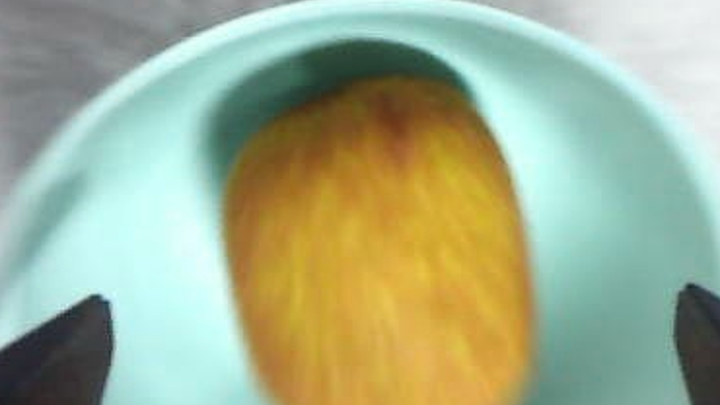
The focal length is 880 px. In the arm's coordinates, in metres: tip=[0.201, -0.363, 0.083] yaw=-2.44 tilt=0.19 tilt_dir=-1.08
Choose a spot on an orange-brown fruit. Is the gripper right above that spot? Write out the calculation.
Orange-brown fruit: pixel (382, 267)
Where the gripper would land: (399, 265)
Gap right in the image ≈ -0.003 m
Gap up in the image ≈ 0.000 m
Image right, in the arm's axes = (cos(yaw), sin(yaw)) = (cos(-2.44), sin(-2.44)) = (-0.764, -0.645)
Image up, in the arm's axes = (-sin(yaw), cos(yaw)) = (0.645, -0.764)
Move = gap right × image right + gap up × image up = -0.003 × (-0.764, -0.645) + 0.000 × (0.645, -0.764) = (0.002, 0.002) m
New position = tip + move = (0.201, -0.363) + (0.002, 0.002) = (0.203, -0.361) m
Length of the move = √(0.002² + 0.002²) = 0.003 m
Lined up (within 0.02 m)? 0.003 < 0.02, so yes
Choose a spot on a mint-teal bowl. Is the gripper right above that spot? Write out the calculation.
Mint-teal bowl: pixel (617, 382)
Where the gripper would land: (399, 265)
Gap right in the image ≈ 0.049 m
Gap up in the image ≈ -0.044 m
Image right, in the arm's axes = (cos(yaw), sin(yaw)) = (cos(-2.44), sin(-2.44)) = (-0.764, -0.645)
Image up, in the arm's axes = (-sin(yaw), cos(yaw)) = (0.645, -0.764)
Move = gap right × image right + gap up × image up = 0.049 × (-0.764, -0.645) + (-0.044) × (0.645, -0.764) = (-0.066, 0.002) m
New position = tip + move = (0.201, -0.363) + (-0.066, 0.002) = (0.135, -0.361) m
Length of the move = √((-0.066)² + 0.002²) = 0.066 m
Lined up (within 0.02 m)? 0.066 ≥ 0.02, so no
